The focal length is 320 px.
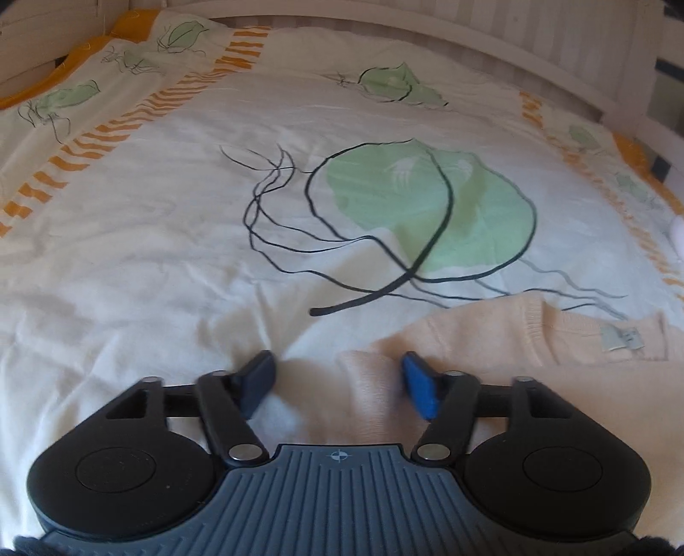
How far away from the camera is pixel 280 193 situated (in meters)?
0.259

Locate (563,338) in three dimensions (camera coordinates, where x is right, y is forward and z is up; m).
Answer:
(0.145, 0.168, -0.033)

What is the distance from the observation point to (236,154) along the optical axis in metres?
0.304

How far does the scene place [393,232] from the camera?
0.221 metres

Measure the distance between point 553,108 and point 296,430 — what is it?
1.146 m

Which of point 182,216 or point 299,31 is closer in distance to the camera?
point 182,216

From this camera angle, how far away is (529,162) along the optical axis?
1.375ft

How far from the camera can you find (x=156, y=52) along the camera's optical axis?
57.7cm

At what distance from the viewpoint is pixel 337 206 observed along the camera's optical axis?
0.260 metres

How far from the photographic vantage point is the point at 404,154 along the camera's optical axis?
35.6 centimetres

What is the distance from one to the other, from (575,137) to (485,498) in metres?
1.115

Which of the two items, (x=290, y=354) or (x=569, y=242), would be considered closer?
(x=290, y=354)

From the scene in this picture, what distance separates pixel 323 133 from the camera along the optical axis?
37.1 cm

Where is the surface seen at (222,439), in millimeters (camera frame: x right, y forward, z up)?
(-27, 64, -35)

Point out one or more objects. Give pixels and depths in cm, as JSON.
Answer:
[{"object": "sweater", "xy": [535, 355], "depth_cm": 15.5}]

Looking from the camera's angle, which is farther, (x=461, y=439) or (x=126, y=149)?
(x=126, y=149)

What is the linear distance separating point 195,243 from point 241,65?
691 mm

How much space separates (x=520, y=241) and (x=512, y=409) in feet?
0.715
